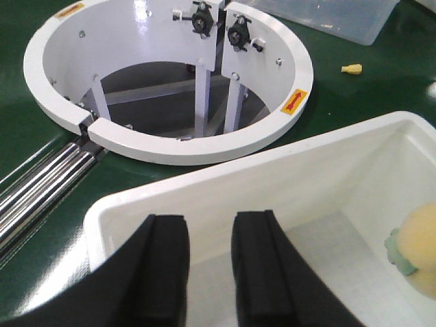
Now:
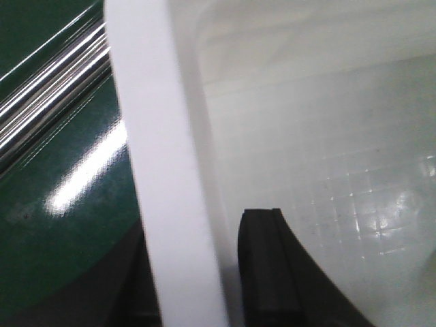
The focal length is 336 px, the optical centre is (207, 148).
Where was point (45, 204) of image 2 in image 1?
out of view
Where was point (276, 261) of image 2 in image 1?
on the gripper
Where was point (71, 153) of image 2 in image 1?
[25, 275]
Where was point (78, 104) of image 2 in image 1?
[34, 229]
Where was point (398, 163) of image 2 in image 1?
hidden
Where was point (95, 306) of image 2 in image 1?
on the gripper
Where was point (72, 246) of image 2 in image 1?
out of view
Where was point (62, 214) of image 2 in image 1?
out of view
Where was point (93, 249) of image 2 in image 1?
out of view
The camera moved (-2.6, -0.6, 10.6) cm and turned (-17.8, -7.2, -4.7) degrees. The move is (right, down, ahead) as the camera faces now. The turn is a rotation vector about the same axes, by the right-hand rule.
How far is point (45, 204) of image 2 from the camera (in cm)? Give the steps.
In image 1: out of view, so can't triangulate
Depth by eye ≈ 41.1 cm
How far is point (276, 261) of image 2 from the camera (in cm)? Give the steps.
In image 1: it moves with the camera, so can't triangulate
Depth by eye ≈ 8.2 cm
